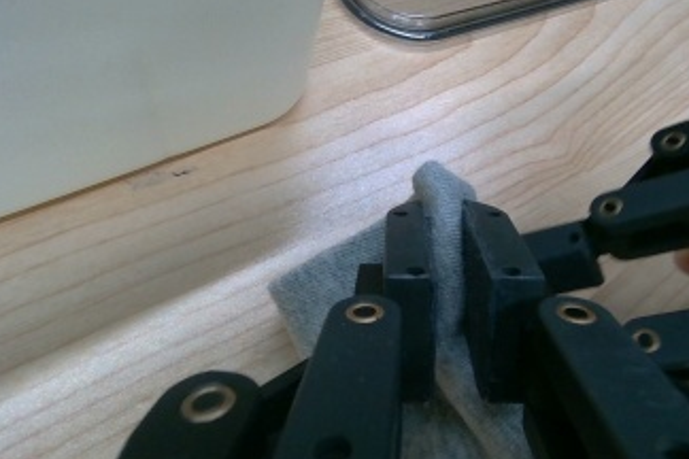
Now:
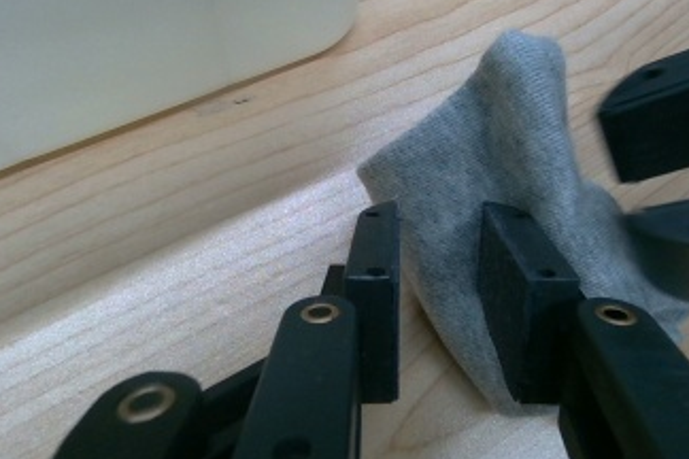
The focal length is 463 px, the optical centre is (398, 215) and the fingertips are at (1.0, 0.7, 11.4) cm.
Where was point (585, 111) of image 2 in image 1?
[528, 189]
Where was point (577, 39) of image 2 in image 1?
[523, 113]
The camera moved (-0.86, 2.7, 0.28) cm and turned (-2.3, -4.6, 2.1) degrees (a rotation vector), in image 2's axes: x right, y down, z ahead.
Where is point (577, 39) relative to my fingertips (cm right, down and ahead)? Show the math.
In image 1: (523, 113)
Lens distortion: small
With the camera's turn undone = (523, 113) rotated by (2.3, 4.6, -2.1) degrees = (561, 85)
Shift in y = 85 - 39 = 46 px
Pixels from centre = 85 - 215 = -130 px
Depth = (focal length × move down - pixels from centre × move ahead) / shift = (463 × 2.7 - (-130) × 0.28) / 46 = (1250.1 - (-36.4)) / 46 = 1286.5 / 46 = 28.0 cm
Right of the camera = (x - centre x) × depth / focal length = (577 - 398) × 28.0 / 463 = 10.8 cm
Down from the camera = (y - centre y) × depth / focal length = (39 - 215) × 28.0 / 463 = -10.6 cm
From the fingertips = (right, down, depth) - fingertips = (10.8, -10.6, 28.0) - (1.0, 0.7, 11.4) = (9.8, -11.3, 16.6) cm
Is that point where the fingertips would close? no
